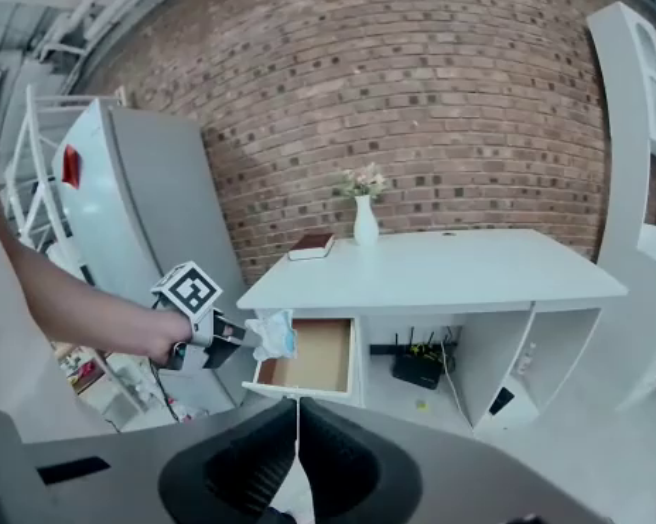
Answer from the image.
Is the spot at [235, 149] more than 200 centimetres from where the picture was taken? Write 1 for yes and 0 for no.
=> 0
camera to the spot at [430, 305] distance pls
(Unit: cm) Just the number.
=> 53.4
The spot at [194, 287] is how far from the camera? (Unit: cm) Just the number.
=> 26.2
